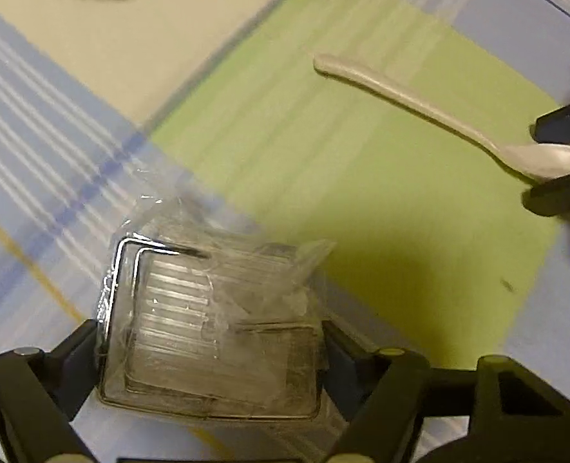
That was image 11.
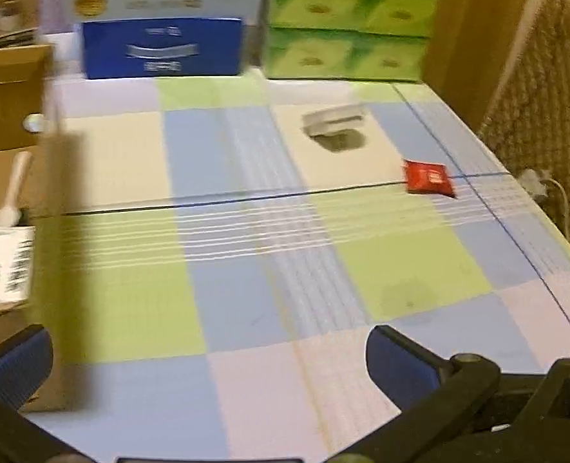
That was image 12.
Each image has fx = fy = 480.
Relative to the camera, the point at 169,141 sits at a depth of 54.3 centimetres.
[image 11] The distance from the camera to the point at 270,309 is 14.7 centimetres.
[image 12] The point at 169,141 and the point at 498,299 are 40.4 centimetres apart.
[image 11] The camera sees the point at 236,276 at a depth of 14.7 centimetres.
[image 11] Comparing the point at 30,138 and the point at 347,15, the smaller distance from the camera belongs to the point at 30,138.
